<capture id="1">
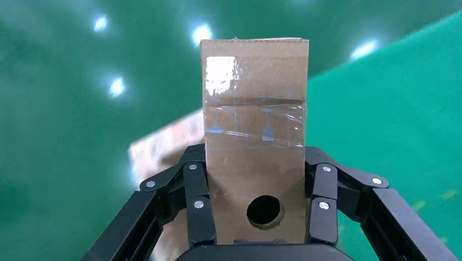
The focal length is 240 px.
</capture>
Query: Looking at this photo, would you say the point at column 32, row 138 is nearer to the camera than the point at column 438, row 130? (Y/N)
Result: N
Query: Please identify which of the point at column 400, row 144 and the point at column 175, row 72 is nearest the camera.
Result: the point at column 400, row 144
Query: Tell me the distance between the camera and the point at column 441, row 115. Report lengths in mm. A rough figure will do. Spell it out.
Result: five hundred twenty-six millimetres
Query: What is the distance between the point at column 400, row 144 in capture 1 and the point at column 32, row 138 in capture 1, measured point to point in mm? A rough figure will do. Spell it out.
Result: one thousand eighty millimetres
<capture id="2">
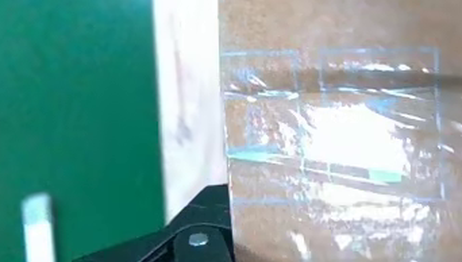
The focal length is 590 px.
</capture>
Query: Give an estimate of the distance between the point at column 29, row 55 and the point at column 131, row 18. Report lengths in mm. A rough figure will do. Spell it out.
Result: one hundred three millimetres
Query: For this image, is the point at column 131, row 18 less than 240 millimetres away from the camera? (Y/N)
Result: N
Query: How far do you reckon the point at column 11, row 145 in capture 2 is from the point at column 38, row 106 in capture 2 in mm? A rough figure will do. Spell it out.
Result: forty-three millimetres
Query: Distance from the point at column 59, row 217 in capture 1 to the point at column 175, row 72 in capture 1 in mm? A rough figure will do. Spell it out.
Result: five hundred sixty-one millimetres
